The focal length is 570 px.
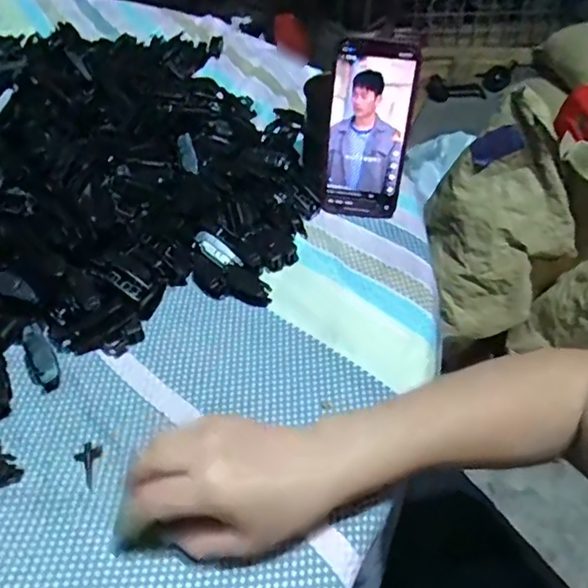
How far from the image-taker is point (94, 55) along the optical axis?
65.8 centimetres

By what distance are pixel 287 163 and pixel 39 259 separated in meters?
0.258

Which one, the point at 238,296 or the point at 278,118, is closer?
the point at 238,296

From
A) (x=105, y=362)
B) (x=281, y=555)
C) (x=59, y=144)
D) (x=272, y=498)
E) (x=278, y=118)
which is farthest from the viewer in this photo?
(x=278, y=118)

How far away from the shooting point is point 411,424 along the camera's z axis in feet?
1.184

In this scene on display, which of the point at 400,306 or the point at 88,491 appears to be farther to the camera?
the point at 400,306

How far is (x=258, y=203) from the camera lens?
54.8 cm

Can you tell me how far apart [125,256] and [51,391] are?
0.124 meters

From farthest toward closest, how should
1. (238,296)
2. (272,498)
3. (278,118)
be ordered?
1. (278,118)
2. (238,296)
3. (272,498)

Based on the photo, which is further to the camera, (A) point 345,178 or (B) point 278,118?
(B) point 278,118

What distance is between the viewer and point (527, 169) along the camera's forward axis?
1087 millimetres

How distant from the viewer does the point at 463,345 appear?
1374 millimetres

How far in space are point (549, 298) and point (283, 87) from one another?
79.1 cm

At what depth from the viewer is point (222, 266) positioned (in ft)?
1.638

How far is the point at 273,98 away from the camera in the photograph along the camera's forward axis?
726 millimetres

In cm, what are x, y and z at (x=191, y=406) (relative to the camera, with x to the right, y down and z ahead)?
(-7.5, 8.2, 41.6)

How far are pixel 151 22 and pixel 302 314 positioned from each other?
64.0cm

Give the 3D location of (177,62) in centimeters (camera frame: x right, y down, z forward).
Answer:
(-15.1, -30.1, 74.0)

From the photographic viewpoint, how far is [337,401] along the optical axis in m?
0.421

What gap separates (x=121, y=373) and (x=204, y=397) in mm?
68

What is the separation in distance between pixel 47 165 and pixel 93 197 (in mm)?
52

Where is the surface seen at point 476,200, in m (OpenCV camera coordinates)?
(0.368, -0.188, 1.151)

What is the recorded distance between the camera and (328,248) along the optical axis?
529 millimetres
